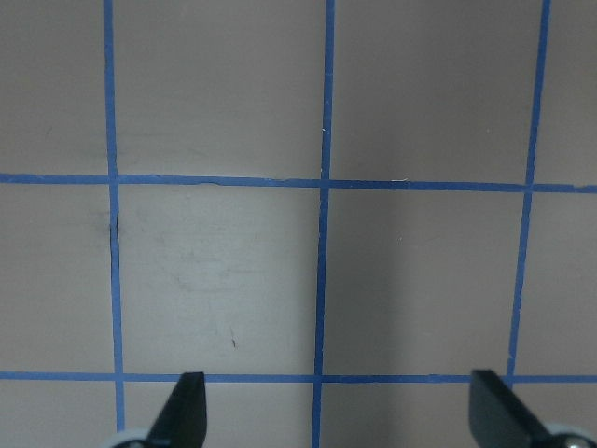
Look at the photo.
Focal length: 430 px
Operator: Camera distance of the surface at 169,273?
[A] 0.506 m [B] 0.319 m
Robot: [A]
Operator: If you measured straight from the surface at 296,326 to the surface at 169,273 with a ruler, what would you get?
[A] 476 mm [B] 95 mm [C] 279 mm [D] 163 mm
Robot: [D]
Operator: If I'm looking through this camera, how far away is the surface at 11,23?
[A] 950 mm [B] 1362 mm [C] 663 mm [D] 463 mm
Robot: [D]
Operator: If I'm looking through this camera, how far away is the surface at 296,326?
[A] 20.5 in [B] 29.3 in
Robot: [A]
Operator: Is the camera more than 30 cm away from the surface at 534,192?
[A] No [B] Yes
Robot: [B]
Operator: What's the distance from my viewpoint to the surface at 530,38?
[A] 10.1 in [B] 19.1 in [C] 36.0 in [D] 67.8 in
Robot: [B]
